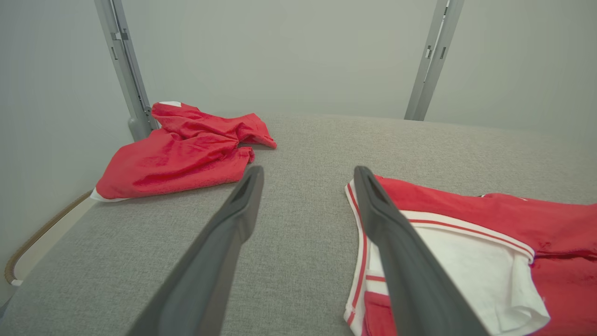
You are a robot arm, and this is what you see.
The camera sees the spot at pixel (150, 90) at a depth of 84 cm.
Seen from the camera, the spot at pixel (197, 94) lies further off than the spot at pixel (489, 150) by about 45 cm.
From where the picture was taken, the spot at pixel (166, 167) is about 28 cm away.
The camera is separated from the spot at pixel (194, 221) by 25 cm.
In the real scene, the spot at pixel (241, 292) and the spot at pixel (150, 90) are separated by 90 cm, point to point.
The spot at pixel (241, 292) is more remote from the camera than the spot at pixel (220, 234) by 13 cm.
The segment joining the spot at pixel (197, 94) and the spot at pixel (489, 150) has a length of 87 cm.
